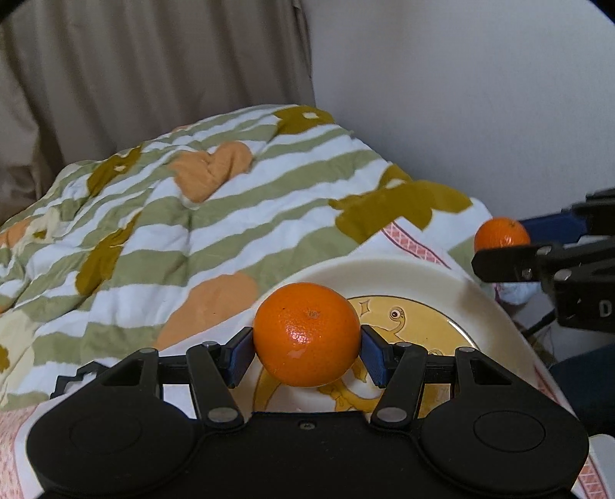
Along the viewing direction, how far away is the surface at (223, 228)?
56.6 centimeters
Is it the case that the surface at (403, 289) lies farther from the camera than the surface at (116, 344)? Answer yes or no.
No
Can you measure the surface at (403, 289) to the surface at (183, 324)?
31.1 centimeters
